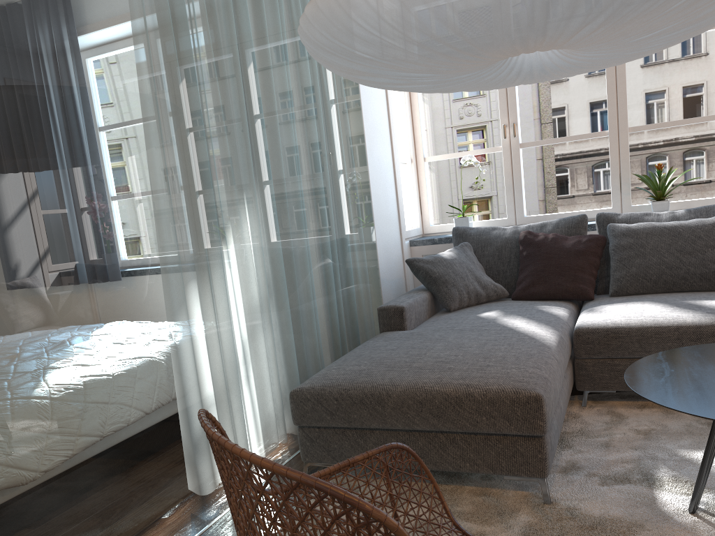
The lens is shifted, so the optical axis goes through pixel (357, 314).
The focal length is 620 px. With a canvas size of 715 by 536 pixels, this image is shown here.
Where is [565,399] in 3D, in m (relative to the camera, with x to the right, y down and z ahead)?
(0.87, 0.35, 2.57)

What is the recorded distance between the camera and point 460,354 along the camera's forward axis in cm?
249

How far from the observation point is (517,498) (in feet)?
7.05

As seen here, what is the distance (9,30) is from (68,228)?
0.51 metres

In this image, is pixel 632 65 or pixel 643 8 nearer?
pixel 643 8

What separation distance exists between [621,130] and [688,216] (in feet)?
2.86

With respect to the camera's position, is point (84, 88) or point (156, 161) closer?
point (84, 88)

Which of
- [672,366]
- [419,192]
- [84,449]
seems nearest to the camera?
[84,449]

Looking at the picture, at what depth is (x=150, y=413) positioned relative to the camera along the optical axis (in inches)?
77.9

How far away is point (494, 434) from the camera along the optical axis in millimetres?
2122

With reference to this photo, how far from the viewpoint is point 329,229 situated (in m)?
3.22

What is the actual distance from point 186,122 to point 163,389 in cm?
94

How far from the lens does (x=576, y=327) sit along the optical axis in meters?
2.91

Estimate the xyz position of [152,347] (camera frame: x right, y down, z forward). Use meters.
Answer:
(-0.66, 0.11, 2.00)

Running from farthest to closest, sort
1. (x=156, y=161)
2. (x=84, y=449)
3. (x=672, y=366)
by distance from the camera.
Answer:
(x=156, y=161) > (x=672, y=366) > (x=84, y=449)

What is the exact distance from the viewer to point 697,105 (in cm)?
4969

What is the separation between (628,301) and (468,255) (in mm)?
963

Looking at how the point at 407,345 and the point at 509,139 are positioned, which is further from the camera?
the point at 509,139

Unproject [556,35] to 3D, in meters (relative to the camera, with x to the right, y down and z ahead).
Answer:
(0.53, -0.74, 1.64)

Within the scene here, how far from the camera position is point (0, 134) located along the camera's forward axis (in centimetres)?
154

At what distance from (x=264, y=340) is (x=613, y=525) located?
1478mm

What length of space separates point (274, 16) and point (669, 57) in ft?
189

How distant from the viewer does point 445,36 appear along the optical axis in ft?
5.30
